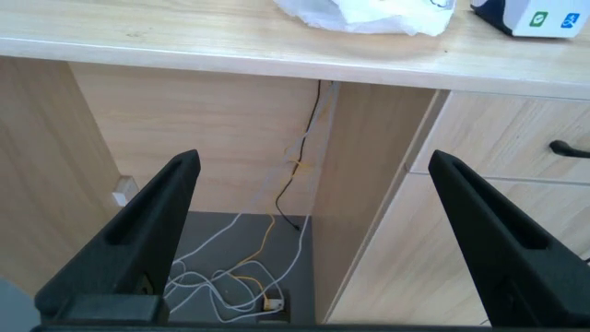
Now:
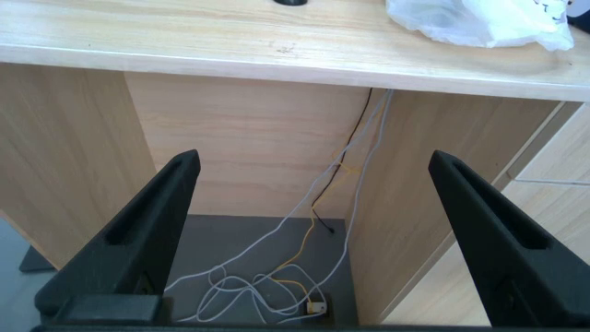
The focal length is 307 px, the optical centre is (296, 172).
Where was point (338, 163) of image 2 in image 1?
[297, 159]
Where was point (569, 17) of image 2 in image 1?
[473, 6]
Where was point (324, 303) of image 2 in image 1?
[281, 300]
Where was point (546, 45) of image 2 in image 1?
[406, 30]
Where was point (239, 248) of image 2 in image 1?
[201, 243]
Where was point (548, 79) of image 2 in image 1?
[407, 64]
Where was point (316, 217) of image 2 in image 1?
[280, 213]
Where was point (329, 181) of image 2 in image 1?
[290, 177]
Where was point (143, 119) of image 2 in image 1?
[95, 112]
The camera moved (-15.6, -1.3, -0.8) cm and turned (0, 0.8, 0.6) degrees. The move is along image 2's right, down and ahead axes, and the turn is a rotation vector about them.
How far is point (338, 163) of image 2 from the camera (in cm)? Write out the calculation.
Same point in image 1: (297, 159)
Lens distortion: small
Corrected for the turn = (297, 159) rotated by (0, -0.8, -0.6) degrees = (293, 159)
Disparity in x = 293 - 338 = -45 px
Pixels from centre = 293 - 296 = -3 px
Depth = (focal length × move right - pixels from centre × move ahead) / disparity = (307 × (-15.6) - (-3) × (-0.8)) / (-45) = (-4789.2 - 2.4) / (-45) = -4791.6 / (-45) = 106.5 cm
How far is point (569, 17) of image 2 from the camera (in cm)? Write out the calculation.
Same point in image 1: (473, 6)
Lens distortion: small
Corrected for the turn = (473, 6) rotated by (0, -0.8, -0.6) degrees = (466, 5)
Disparity in x = 466 - 569 = -103 px
Pixels from centre = 466 - 296 = 170 px
Depth = (focal length × move right - pixels from centre × move ahead) / disparity = (307 × (-15.6) - 170 × (-0.8)) / (-103) = (-4789.2 - (-136)) / (-103) = -4653.2 / (-103) = 45.2 cm
